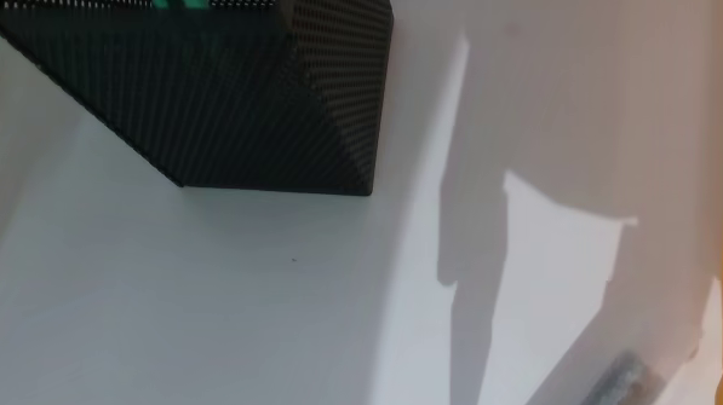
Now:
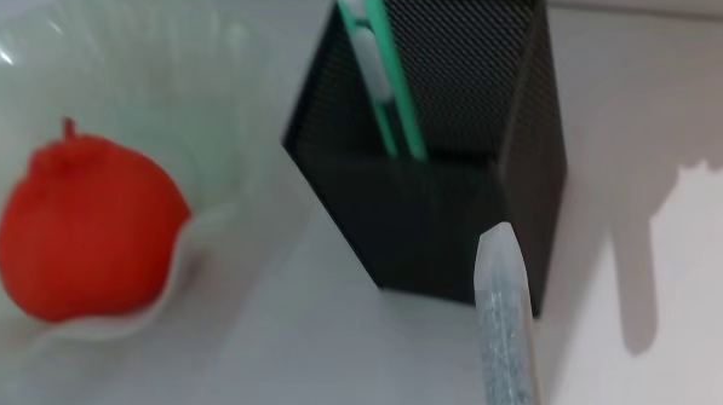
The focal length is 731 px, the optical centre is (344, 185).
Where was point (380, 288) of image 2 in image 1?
[181, 187]
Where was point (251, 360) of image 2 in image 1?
[30, 296]
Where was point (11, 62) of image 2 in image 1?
out of view
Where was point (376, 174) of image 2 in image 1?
[119, 39]
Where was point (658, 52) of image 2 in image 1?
out of view
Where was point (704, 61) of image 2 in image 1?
out of view
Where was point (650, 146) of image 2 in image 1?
out of view
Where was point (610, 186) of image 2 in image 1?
[441, 32]
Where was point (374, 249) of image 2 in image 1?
[158, 141]
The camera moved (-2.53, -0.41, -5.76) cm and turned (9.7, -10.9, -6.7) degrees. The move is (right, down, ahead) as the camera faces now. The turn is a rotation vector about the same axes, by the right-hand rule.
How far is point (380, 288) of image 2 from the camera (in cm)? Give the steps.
Same point in image 1: (181, 187)
Lens distortion: small
Corrected for the turn = (181, 187) rotated by (-9.7, 10.9, 6.7) degrees = (315, 300)
Parallax in x = 315 - 380 = -65 px
Pixels from centre = 315 - 344 = -29 px
Depth = (focal length * move right - pixels from centre * move ahead) / parallax = (731 * (-2.53) - (-29) * (-5.76)) / (-65) = (-1849.43 - 167.04) / (-65) = -2016.47 / (-65) = 31.0 cm
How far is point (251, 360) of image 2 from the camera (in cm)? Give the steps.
Same point in image 1: (30, 296)
Lens distortion: small
Corrected for the turn = (30, 296) rotated by (-9.7, 10.9, 6.7) degrees = (159, 387)
Parallax in x = 159 - 251 = -92 px
Pixels from centre = 159 - 344 = -185 px
Depth = (focal length * move right - pixels from centre * move ahead) / parallax = (731 * (-2.53) - (-185) * (-5.76)) / (-92) = (-1849.43 - 1065.6) / (-92) = -2915.03 / (-92) = 31.7 cm
